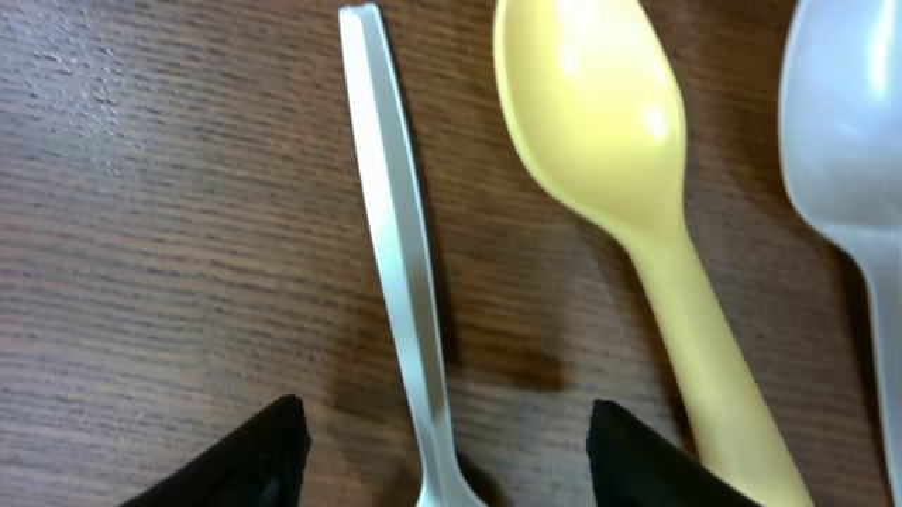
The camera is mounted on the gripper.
[request] Where along the depth axis is the yellow spoon at [636, 197], counting from the camera in inches? Just the number.
[reply] 3.6
[request] Could you tell me the side and height adjustment to line the gripper up with the yellow spoon at [636, 197] in inches?
[reply] 1.5 to the right and 1.7 up
